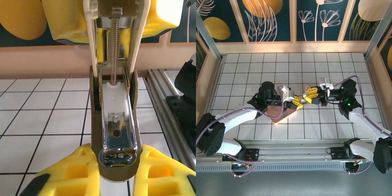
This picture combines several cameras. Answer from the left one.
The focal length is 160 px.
Are the gripper fingertips closer than 90 cm to the aluminium rail at (x=167, y=119)? Yes.
